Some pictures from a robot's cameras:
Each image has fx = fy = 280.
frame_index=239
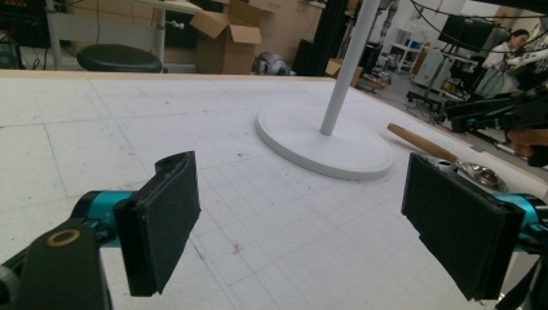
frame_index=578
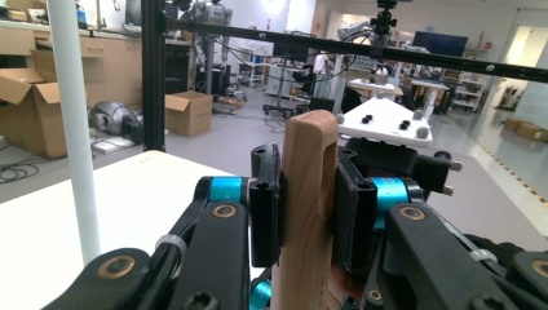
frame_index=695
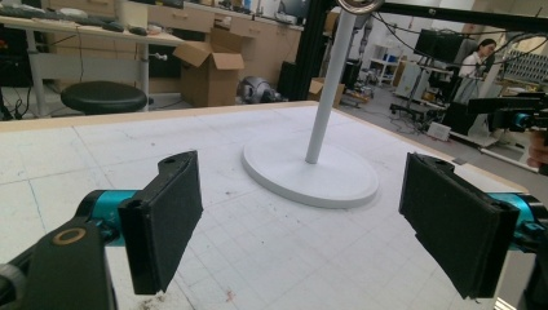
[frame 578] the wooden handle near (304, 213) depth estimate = 86mm
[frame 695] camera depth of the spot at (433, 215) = 84mm
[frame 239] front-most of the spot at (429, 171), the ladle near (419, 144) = The spot at (429, 171)
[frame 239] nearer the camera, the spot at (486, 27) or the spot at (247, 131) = The spot at (247, 131)
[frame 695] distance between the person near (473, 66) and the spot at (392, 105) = 994mm
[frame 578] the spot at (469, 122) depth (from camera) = 4685mm
